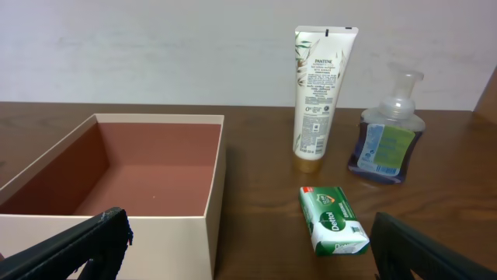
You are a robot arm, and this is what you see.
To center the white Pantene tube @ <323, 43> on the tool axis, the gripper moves 95 millimetres to the right and 50 millimetres up.
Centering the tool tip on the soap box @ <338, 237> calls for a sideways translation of 96 millimetres to the right.
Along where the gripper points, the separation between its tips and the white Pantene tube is 265 millimetres.
